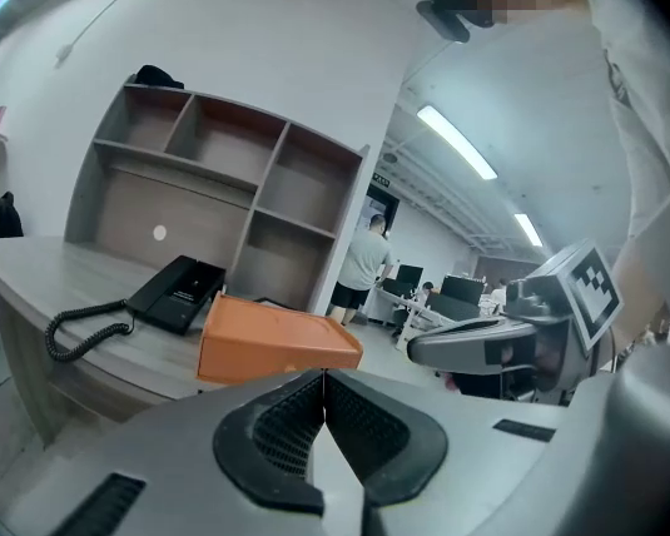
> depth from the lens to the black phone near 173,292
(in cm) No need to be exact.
28 cm.
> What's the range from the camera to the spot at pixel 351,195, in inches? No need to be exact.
21 in.
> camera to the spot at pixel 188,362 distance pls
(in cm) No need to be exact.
20 cm.
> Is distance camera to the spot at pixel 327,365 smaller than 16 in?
Yes.
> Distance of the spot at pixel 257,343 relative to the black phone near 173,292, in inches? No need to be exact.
9 in.
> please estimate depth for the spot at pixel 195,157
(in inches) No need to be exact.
18 in.
